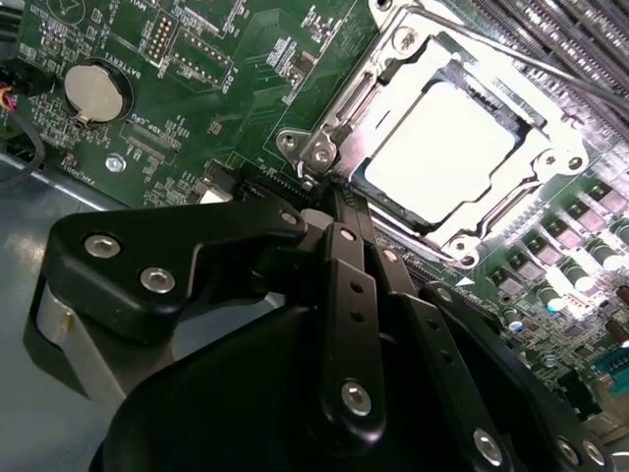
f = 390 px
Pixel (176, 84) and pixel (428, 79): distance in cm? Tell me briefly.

The Euclidean distance from pixel (176, 84) to pixel (428, 79) measures 9 cm.

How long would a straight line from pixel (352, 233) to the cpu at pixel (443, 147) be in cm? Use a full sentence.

The distance separating pixel (352, 233) and the cpu at pixel (443, 147) is roughly 5 cm.

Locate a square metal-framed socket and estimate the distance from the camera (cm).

(324, 147), 14 cm

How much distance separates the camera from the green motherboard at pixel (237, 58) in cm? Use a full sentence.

Seen from the camera, the green motherboard at pixel (237, 58) lies at a depth of 13 cm.

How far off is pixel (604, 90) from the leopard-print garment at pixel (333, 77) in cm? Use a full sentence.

I'd need a view that shows the leopard-print garment, and this one doesn't.

